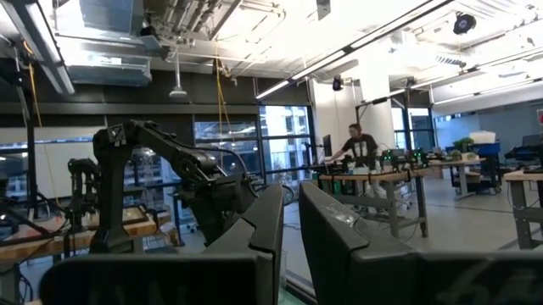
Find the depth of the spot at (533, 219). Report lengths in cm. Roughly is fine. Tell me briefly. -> Along the camera's viewing axis, the spot at (533, 219) is 193cm out.
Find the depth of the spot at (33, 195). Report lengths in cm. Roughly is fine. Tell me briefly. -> The spot at (33, 195) sits 204cm from the camera.
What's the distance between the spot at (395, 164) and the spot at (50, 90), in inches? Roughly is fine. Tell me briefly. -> Measured in 3D, the distance from the spot at (395, 164) to the spot at (50, 90) is 183in.
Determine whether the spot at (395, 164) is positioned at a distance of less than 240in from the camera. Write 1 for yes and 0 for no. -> 1
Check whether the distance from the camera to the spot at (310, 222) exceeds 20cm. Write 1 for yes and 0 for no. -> 0
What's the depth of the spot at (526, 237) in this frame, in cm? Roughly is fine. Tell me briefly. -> Looking through the camera, the spot at (526, 237) is about 207cm away.
